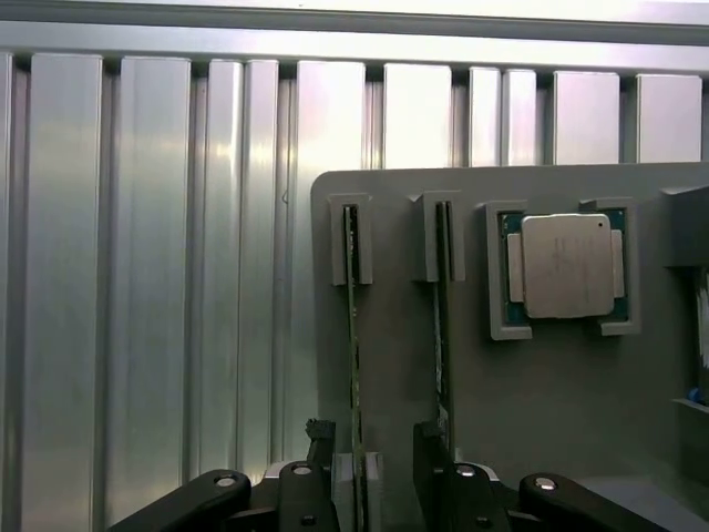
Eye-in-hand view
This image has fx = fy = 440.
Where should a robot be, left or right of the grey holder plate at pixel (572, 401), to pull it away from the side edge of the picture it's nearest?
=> Left
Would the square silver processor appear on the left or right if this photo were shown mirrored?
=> Left
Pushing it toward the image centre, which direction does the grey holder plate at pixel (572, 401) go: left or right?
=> Left
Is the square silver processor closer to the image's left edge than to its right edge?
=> No
